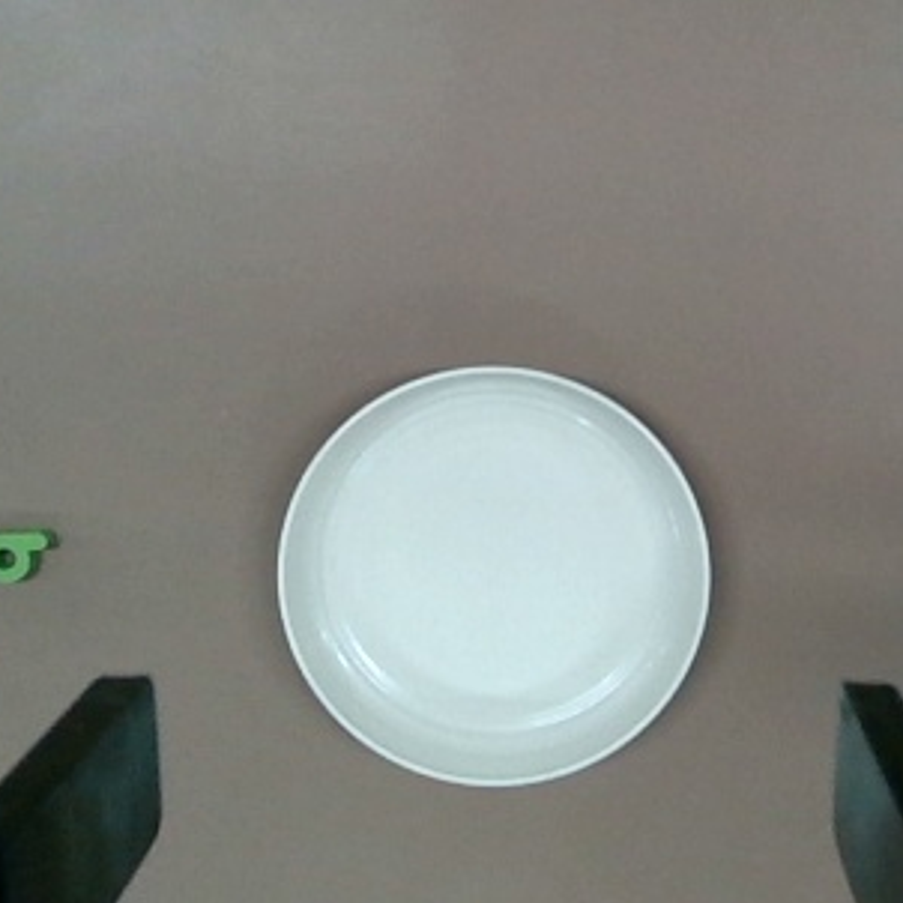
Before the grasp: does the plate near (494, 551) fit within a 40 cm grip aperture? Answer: yes
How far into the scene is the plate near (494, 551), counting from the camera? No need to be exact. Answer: ~55 cm
